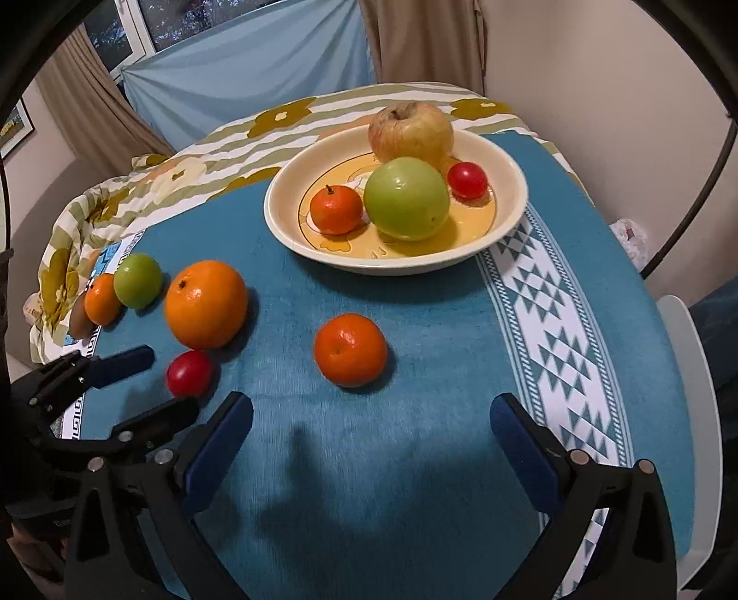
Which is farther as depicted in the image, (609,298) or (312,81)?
(312,81)

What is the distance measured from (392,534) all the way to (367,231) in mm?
190

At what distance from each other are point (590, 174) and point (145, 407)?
106.0 centimetres

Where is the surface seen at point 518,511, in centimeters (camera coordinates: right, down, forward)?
(7.3, 9.8, 10.2)

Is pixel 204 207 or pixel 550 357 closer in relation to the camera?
pixel 550 357

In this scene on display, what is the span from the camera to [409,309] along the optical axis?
0.552 ft

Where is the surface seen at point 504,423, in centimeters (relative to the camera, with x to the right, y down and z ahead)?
(5.1, 4.2, 9.4)

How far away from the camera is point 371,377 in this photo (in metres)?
0.135

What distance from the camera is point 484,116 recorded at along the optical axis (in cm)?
63.6

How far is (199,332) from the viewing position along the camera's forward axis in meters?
0.144

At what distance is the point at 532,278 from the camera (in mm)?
166

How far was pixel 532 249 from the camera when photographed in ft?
0.582

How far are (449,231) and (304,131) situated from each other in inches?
31.30

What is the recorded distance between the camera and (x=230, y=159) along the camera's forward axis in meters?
0.763

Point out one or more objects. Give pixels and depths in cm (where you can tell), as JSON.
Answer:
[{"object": "cream bowl", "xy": [277, 222], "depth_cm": 17.9}, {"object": "small mandarin", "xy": [349, 350], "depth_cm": 13.0}, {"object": "black cable", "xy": [696, 206]}, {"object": "small red tomato", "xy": [189, 373], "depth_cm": 14.2}, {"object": "flowered blanket", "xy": [194, 157], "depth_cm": 82.4}]

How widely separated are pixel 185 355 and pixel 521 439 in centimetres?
18.0

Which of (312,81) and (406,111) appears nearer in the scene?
(406,111)

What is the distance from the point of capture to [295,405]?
5.83 inches
